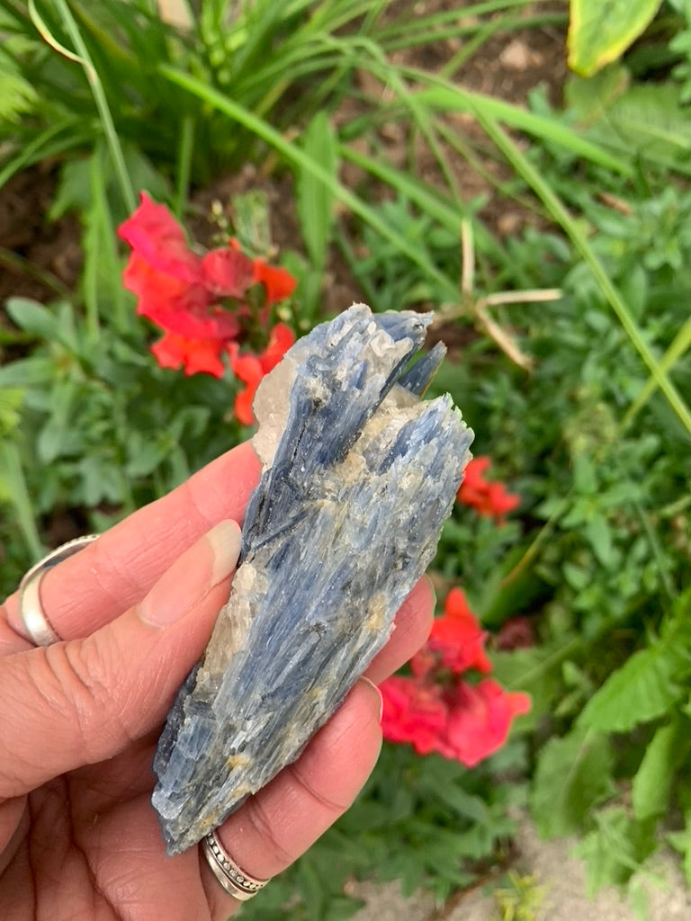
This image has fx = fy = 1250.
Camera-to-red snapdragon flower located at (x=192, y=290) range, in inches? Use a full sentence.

The range from the camera to the red snapdragon flower located at (x=192, y=290) is 13.4 in.

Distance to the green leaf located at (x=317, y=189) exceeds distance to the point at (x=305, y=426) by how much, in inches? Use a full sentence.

Relative to the point at (x=305, y=426), the green leaf located at (x=317, y=189) is further back by 6.2 in.

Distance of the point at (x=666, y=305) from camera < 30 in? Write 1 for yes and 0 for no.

1

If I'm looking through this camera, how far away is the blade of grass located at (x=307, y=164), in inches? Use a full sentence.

In this image, the depth of the blade of grass located at (x=307, y=164) is roughly 14.5 in.

